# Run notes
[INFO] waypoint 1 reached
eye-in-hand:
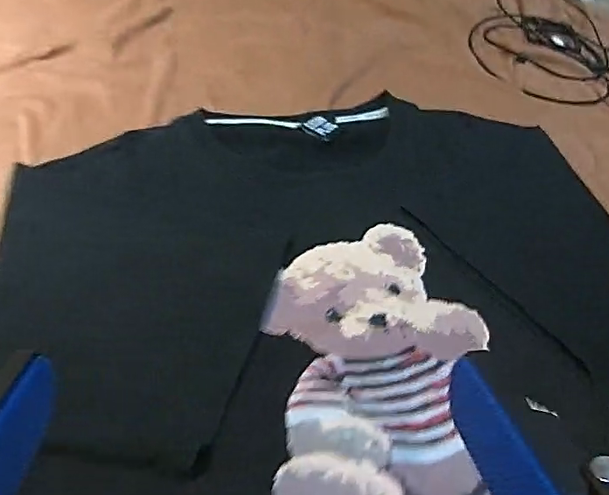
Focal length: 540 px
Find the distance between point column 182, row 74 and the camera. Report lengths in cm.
51.0cm

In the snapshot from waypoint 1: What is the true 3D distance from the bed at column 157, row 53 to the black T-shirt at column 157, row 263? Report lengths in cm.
28.9cm

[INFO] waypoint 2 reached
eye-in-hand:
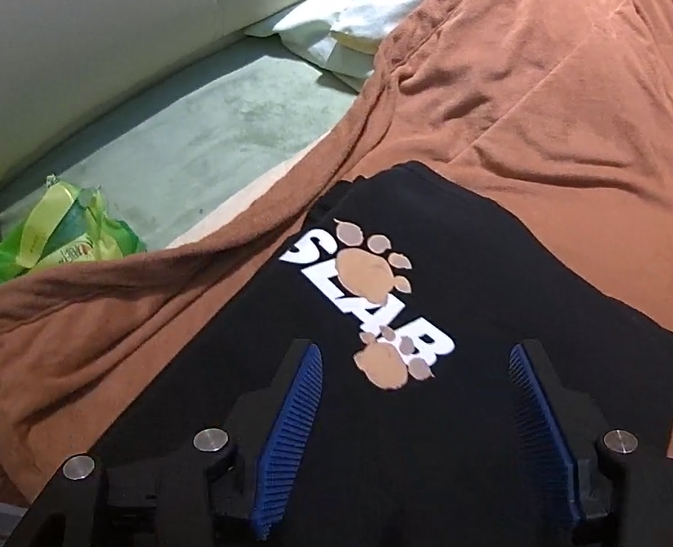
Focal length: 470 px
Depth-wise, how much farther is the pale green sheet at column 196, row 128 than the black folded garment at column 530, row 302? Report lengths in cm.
12.2cm

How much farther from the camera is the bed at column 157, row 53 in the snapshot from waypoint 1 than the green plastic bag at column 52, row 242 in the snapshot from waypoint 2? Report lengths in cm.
25.1cm

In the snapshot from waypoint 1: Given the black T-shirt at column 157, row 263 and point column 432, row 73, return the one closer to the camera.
The black T-shirt at column 157, row 263

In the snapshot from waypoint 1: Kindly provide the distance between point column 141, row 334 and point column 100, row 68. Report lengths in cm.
32.4cm

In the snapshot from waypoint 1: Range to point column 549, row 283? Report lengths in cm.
37.6cm

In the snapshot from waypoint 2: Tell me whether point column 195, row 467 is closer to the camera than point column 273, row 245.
Yep

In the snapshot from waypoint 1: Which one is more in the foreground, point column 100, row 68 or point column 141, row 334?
Point column 141, row 334

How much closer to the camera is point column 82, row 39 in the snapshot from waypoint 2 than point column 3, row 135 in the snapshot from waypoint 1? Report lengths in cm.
12.8cm

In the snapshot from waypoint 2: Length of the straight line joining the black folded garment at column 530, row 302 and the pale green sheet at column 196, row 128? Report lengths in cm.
32.1cm

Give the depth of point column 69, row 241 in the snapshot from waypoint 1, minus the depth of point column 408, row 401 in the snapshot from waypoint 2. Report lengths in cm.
10.8cm

